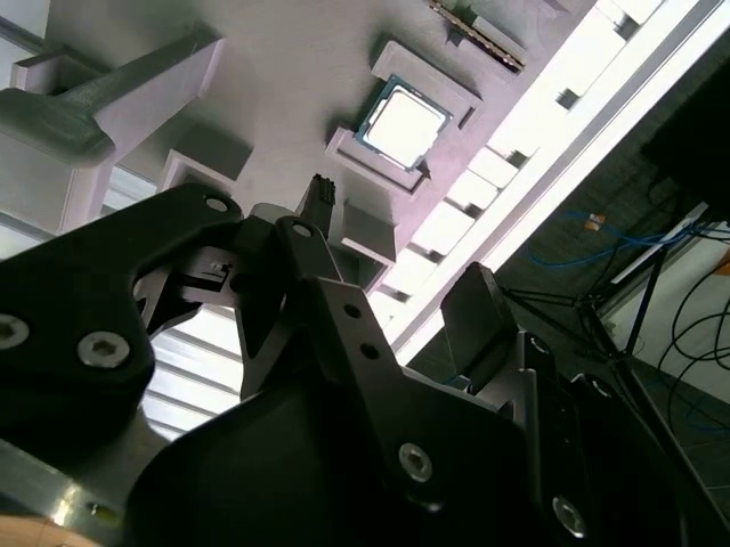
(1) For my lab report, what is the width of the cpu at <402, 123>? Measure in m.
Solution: Width-wise, the cpu at <402, 123> comes in at 0.036 m.
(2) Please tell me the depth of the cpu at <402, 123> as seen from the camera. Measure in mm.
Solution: Along the camera's viewing axis, the cpu at <402, 123> is 229 mm out.
